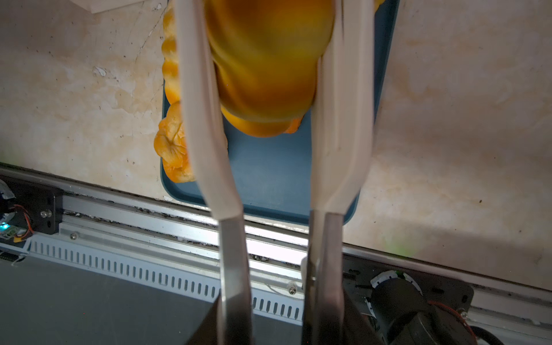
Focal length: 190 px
* **the tray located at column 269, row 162 left/right from fingers:** 0.4 inches left.
* **approach-axis distance from the fingertips to the tray:** 6.8 inches.
